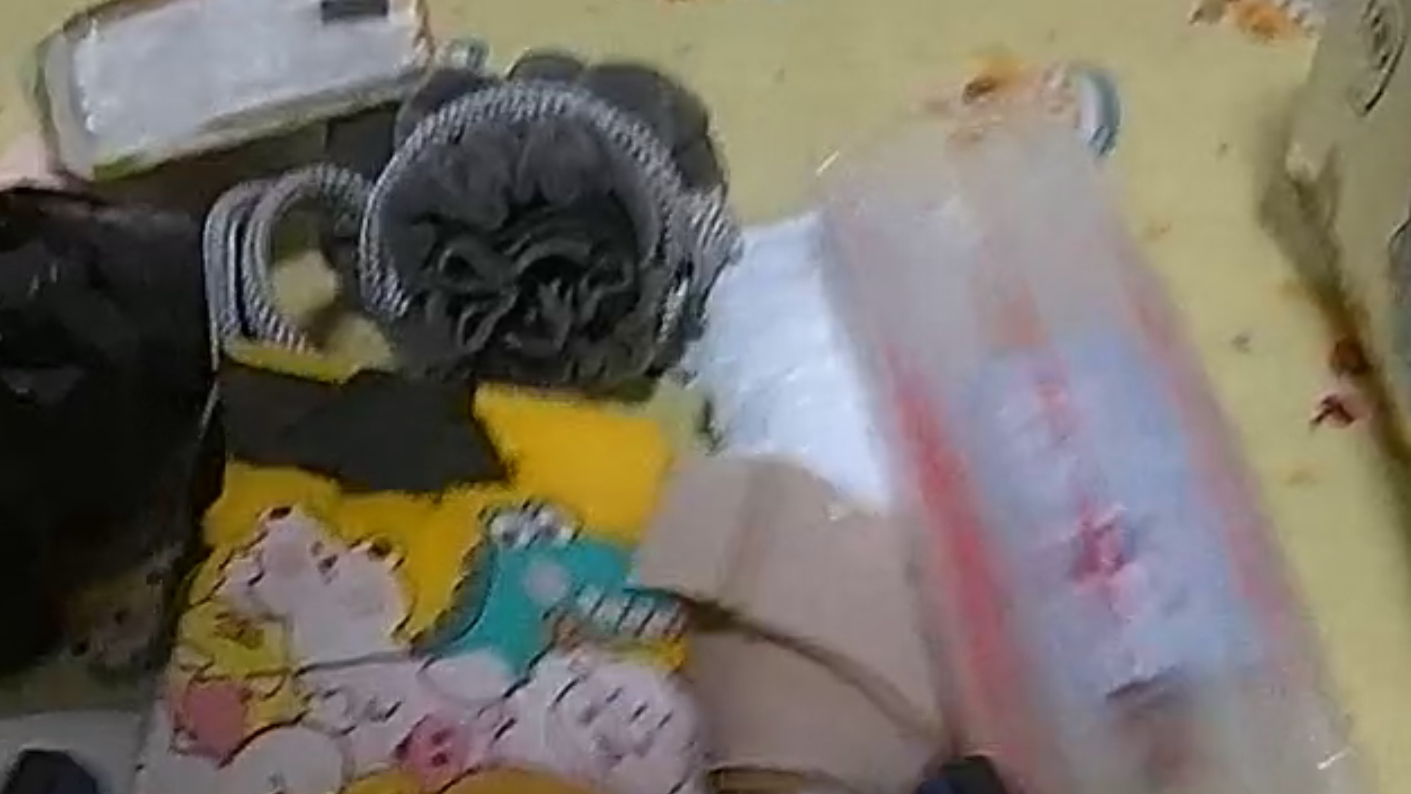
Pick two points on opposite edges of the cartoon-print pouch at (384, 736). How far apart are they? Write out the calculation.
Physical size ≈ 4.6 cm
Edges: (159, 700), (702, 788)
Apparent size = √((702 − 159)² + (788 − 700)²) = 550 px
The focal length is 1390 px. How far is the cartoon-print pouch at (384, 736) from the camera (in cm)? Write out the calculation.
Depth = focal length × physical size ÷ apparent size = 1390 × 4.6 ÷ 550 = 11.6 cm
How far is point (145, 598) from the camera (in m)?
0.169
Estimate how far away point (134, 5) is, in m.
0.178
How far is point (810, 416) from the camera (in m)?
0.150
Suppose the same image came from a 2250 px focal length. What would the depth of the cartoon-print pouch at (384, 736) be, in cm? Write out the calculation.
Depth = focal length × physical size ÷ apparent size = 2250 × 4.6 ÷ 550 = 18.8 cm
